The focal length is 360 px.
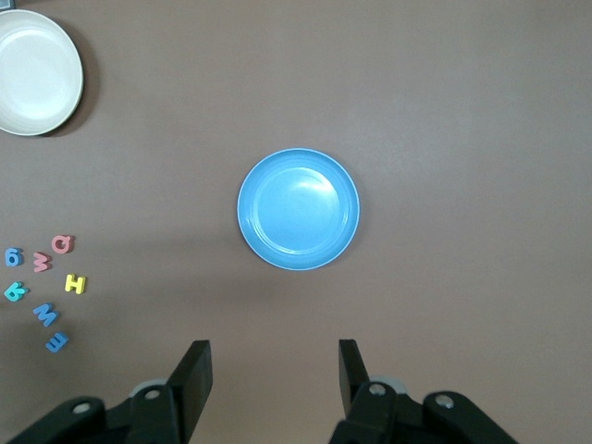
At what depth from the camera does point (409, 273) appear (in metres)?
0.602

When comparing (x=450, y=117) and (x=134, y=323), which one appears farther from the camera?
(x=134, y=323)

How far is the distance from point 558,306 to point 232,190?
58.0 centimetres

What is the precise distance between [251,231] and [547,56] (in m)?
0.543

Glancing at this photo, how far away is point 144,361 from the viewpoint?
64.8 cm

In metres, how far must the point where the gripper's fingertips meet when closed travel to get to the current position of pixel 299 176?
0.447

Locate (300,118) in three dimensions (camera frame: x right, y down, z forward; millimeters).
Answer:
(3, -172, 587)

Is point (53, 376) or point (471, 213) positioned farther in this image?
point (53, 376)

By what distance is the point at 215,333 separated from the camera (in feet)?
2.078

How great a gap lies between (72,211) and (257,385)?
17.74 inches

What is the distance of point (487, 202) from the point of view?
582mm

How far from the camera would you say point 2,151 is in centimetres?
62.2

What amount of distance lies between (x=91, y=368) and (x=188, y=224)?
13.11 inches

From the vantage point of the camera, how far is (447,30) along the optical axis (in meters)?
0.559

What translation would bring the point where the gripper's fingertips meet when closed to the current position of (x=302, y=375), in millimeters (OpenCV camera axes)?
(18, 209, 468)

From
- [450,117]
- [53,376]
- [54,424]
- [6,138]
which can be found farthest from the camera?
[53,376]

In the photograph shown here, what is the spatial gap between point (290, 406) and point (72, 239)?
0.491 m

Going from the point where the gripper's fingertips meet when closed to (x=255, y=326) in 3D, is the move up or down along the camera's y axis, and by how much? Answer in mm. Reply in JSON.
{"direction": "down", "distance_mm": 120}

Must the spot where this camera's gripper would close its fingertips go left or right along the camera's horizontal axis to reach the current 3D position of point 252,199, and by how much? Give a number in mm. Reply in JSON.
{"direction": "left", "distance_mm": 64}

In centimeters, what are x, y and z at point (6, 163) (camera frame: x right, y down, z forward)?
(-51.3, -10.6, 62.4)

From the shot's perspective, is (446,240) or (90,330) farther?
(90,330)

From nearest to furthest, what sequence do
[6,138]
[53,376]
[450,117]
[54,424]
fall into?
[54,424] < [450,117] < [6,138] < [53,376]

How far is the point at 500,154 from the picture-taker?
1.880 ft

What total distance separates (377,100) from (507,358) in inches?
19.24

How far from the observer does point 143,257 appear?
0.627 meters

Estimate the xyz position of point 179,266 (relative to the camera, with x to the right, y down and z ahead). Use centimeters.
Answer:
(-20.6, 7.6, 62.5)

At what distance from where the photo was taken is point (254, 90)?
0.587 metres
